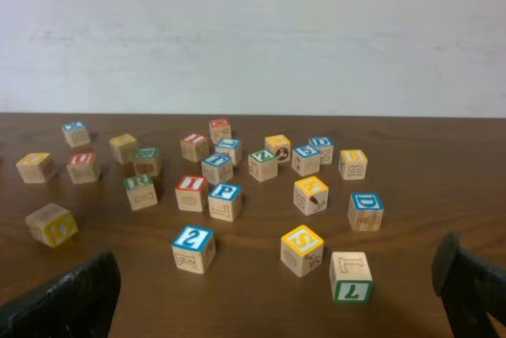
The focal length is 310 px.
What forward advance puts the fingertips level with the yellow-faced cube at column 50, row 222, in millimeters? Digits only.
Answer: 183
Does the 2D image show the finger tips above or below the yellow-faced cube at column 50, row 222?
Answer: below
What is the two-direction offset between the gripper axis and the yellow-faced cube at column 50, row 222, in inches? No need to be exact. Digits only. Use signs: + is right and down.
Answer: -9, +4
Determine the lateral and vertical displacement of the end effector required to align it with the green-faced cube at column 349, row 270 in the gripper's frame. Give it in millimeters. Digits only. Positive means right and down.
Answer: +63, +117
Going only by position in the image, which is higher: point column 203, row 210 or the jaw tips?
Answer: point column 203, row 210
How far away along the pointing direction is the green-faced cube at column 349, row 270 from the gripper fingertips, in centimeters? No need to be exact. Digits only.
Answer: 13
